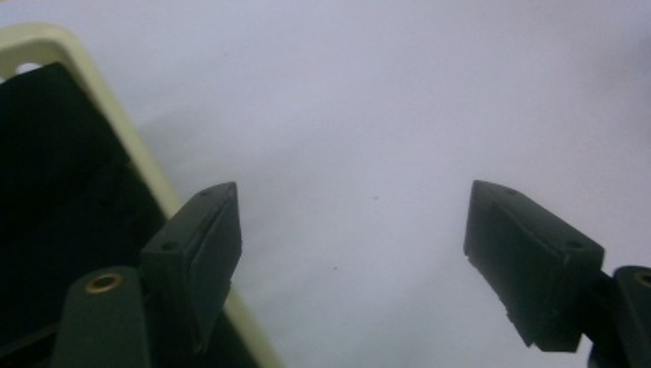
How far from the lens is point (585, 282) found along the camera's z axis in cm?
6.8

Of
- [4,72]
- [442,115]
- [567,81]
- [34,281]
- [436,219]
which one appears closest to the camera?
[4,72]

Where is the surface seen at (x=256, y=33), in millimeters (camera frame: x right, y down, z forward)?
(-53, -117, 271)

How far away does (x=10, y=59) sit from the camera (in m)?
0.143

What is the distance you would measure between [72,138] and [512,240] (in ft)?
0.637

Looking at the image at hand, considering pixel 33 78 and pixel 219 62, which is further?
pixel 219 62

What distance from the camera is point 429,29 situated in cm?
30.4

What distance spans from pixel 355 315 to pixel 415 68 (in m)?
0.195

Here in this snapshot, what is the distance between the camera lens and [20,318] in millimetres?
172

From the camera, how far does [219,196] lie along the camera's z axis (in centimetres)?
9.0

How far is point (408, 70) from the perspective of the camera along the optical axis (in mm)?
281

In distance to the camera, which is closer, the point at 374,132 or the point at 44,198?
the point at 44,198

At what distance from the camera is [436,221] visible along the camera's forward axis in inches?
9.19

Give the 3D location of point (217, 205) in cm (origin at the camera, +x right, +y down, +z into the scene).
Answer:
(-2.6, 0.5, 8.6)

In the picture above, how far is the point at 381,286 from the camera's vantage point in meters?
0.211

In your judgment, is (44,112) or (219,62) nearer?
(44,112)

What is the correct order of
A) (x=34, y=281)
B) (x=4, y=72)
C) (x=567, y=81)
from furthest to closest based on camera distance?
(x=567, y=81) → (x=34, y=281) → (x=4, y=72)

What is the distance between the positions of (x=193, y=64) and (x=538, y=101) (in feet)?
0.901

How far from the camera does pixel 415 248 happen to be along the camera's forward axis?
0.223m

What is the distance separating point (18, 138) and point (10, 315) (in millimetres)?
88

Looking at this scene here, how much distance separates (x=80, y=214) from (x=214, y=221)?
0.515 feet

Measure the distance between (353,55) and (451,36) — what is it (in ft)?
0.309

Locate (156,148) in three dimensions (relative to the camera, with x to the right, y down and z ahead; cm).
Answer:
(-10.8, -2.3, 22.1)
